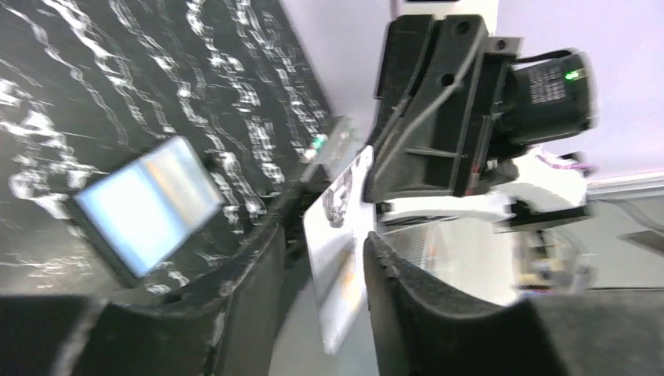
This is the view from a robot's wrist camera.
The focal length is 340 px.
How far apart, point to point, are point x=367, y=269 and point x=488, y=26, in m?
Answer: Around 0.189m.
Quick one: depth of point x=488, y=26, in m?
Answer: Around 0.215m.
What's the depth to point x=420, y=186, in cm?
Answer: Around 19.4cm.
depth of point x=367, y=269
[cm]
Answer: Around 11.4cm.
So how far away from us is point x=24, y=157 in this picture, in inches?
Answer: Around 10.6in.
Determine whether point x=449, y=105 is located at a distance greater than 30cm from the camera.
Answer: No.
